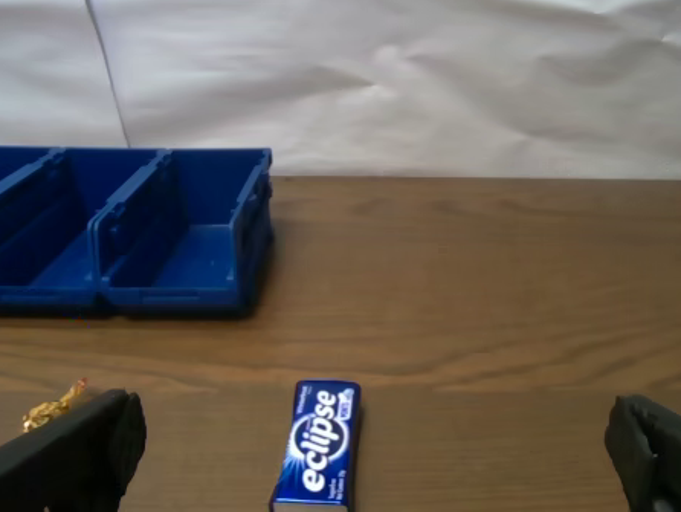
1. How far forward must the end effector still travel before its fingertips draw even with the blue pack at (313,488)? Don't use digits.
Three inches
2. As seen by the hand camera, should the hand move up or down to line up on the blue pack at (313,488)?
Down
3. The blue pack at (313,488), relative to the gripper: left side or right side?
Left
